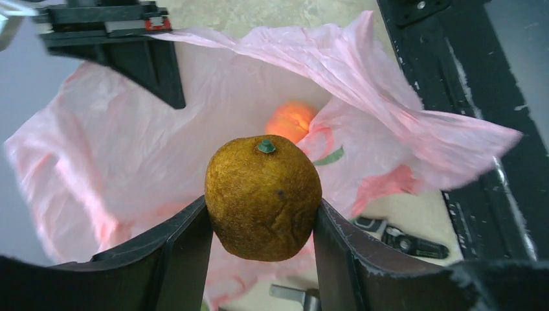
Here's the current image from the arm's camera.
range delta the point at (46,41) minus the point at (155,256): 143 mm
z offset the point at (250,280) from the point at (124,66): 178 mm
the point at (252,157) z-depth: 117 mm
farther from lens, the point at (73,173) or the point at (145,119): the point at (145,119)
